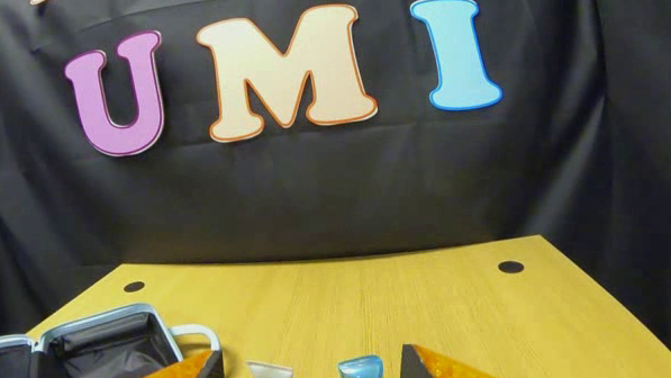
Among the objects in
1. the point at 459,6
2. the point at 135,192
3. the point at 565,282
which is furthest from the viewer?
the point at 135,192

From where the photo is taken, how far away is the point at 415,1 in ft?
2.410

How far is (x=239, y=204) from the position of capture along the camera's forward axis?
0.811 m

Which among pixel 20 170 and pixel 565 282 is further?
pixel 20 170

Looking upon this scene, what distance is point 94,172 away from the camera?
2.638 feet

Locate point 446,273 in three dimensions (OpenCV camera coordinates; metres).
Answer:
(0.228, 0.193, 0.692)

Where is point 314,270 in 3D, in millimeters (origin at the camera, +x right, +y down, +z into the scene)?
(-46, 205, 784)

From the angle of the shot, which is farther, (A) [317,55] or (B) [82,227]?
(B) [82,227]

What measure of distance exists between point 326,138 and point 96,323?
614 millimetres

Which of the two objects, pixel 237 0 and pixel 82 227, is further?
pixel 82 227

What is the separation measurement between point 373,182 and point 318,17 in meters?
0.444

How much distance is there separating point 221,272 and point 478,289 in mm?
572

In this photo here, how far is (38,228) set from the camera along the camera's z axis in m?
0.842

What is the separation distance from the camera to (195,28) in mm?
740

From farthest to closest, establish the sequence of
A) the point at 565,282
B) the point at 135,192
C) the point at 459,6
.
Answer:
the point at 135,192
the point at 459,6
the point at 565,282

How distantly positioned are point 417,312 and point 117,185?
0.782 metres

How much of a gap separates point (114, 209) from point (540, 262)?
41.03 inches

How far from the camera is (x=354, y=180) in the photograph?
78.3cm

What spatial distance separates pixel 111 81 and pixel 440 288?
927 millimetres

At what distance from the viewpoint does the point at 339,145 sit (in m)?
0.769

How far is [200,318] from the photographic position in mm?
610

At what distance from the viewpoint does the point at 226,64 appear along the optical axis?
74.9cm

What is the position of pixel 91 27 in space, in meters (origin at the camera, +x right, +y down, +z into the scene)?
(-0.654, -0.513, 0.727)
